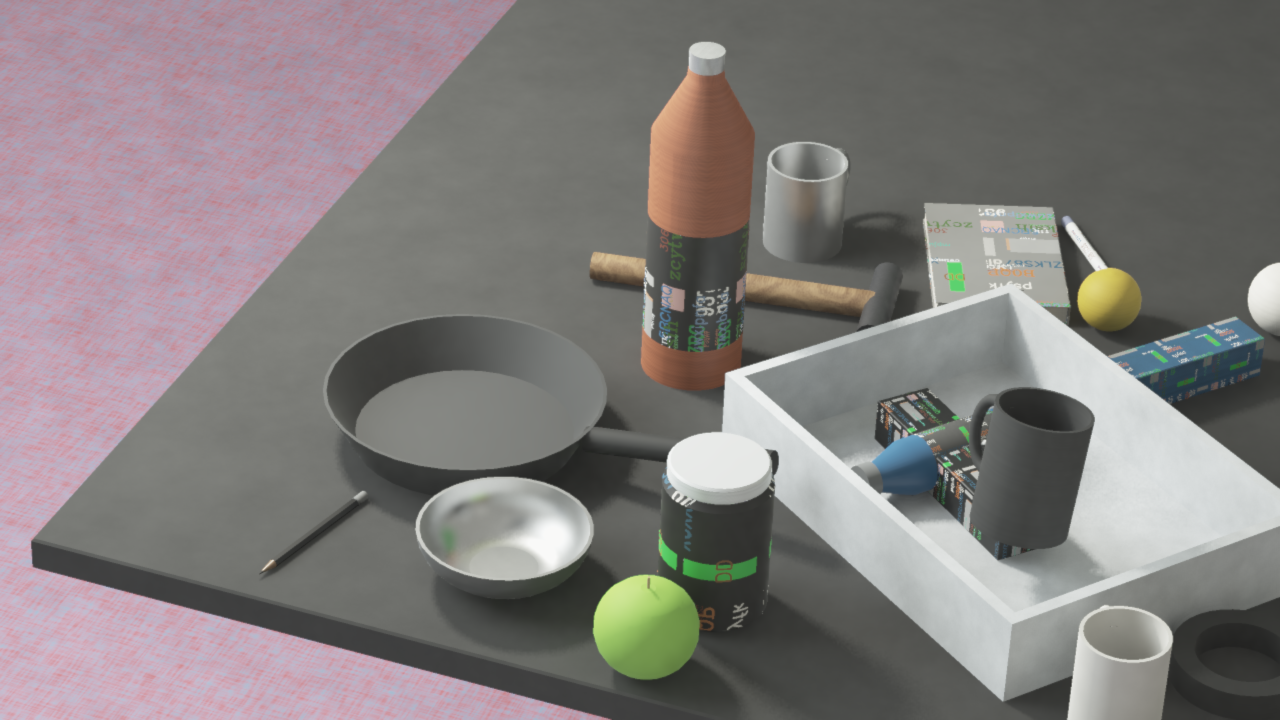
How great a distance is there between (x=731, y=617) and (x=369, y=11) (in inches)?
107.83

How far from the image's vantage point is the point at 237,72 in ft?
17.39

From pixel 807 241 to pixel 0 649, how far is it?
1.25 meters

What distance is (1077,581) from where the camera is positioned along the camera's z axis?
9.715 ft

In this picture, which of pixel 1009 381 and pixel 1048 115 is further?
pixel 1048 115

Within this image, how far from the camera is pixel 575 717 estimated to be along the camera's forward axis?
407.1 centimetres

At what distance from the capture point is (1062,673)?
2.85 meters

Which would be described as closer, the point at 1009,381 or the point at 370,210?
the point at 1009,381

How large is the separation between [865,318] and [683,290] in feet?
0.66

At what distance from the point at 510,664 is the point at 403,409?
36.1 cm

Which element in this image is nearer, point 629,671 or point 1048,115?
point 629,671

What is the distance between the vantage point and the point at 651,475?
10.075 ft

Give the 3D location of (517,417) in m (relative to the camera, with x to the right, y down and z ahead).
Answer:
(-0.105, 0.049, 3.130)

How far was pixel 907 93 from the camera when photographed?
11.982 feet

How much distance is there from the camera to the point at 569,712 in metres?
4.08

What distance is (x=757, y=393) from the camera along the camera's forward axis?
304.6 centimetres

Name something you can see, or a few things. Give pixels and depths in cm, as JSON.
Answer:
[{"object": "box", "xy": [1196, 360], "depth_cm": 318.2}, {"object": "pen", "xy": [1083, 243], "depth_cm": 339.9}]

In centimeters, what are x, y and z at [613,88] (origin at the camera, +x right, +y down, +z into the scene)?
(-2.6, -27.0, 363.8)
